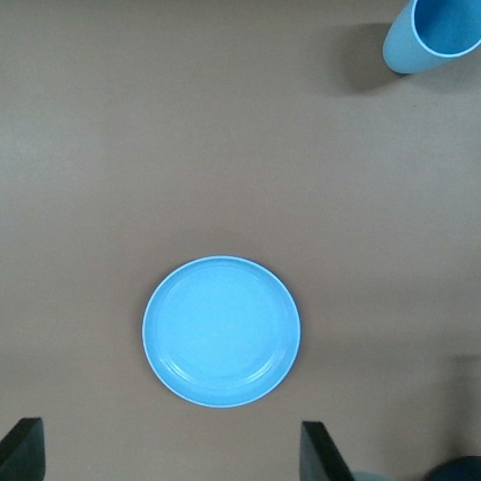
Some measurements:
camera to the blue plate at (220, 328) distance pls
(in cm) Roughly 56.6 cm.
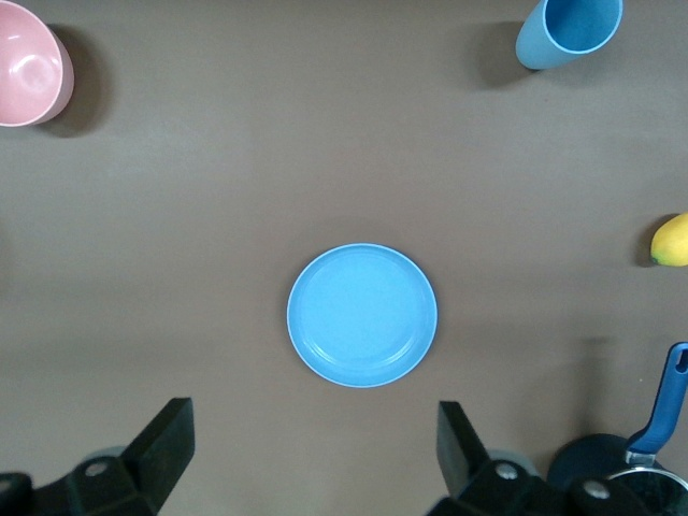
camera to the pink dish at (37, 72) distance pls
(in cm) Roughly 51.8 cm.
